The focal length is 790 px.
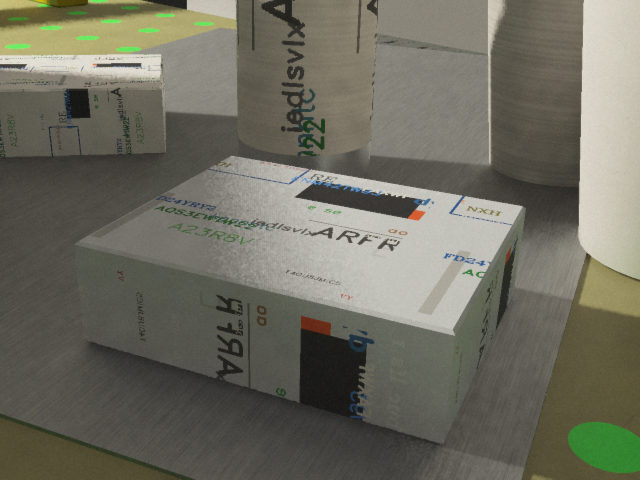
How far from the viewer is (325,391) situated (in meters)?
0.173

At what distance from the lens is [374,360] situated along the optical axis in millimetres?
165

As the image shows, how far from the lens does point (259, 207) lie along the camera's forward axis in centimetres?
21.1

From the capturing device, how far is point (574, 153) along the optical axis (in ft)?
1.006

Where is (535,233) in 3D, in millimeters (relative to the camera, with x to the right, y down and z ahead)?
(74, -2, 270)

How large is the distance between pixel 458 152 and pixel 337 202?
149 millimetres

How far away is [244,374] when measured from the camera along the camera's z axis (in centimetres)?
18.1

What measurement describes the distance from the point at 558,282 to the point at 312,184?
80 mm

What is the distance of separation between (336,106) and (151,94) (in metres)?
0.085

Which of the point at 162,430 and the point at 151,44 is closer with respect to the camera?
the point at 162,430

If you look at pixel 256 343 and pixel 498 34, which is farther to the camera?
pixel 498 34

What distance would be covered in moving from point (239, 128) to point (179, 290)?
0.454ft

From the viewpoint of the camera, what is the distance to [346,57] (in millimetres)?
282

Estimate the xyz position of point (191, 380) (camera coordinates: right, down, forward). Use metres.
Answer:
(-0.030, 0.033, 0.186)

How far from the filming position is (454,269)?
180mm

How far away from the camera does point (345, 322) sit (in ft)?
0.539

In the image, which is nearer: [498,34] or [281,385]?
[281,385]

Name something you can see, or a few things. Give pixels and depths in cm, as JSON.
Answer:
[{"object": "box", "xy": [309, 288], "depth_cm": 16.9}]
